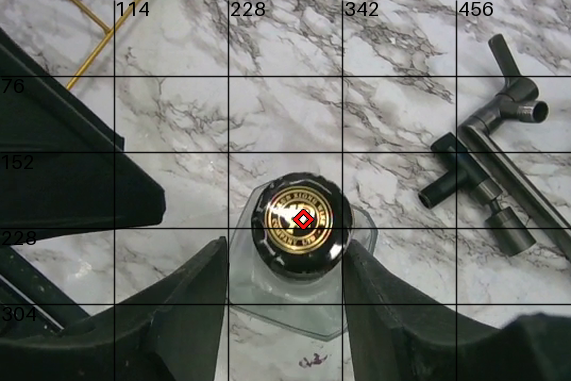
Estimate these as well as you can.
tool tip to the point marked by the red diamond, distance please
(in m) 0.041 meters.
